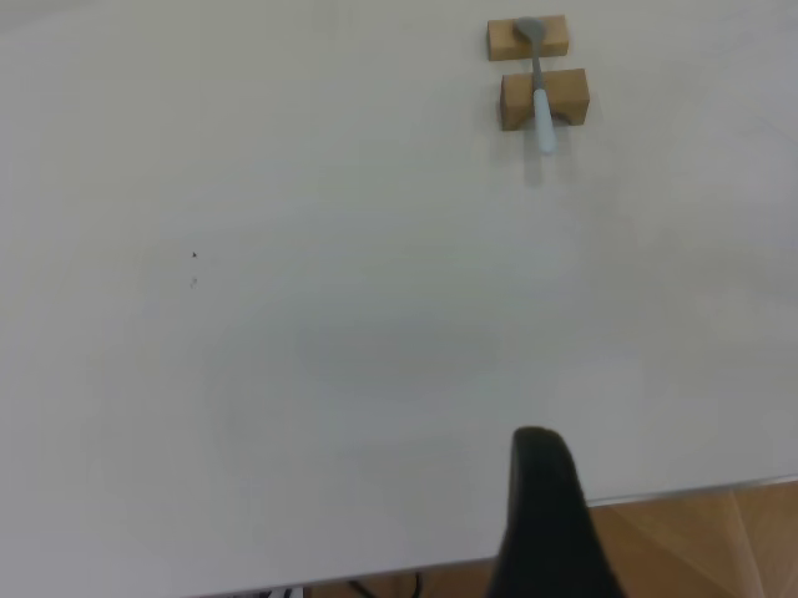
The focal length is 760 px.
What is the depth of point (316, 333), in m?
0.518
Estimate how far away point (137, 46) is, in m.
0.644
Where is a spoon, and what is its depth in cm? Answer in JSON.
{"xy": [530, 28], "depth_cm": 59.7}
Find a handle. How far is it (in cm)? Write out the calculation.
Location: (546, 142)
Edge pixels: (537, 90), (549, 154)
Apparent span = sqrt((549 - 537)^2 + (154 - 90)^2) = 65 px
True span ≈ 4.9 cm
Distance from the camera = focal length * true span / apparent span = 760 * 4.9 / 65 = 57.3 cm
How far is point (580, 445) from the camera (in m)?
0.472
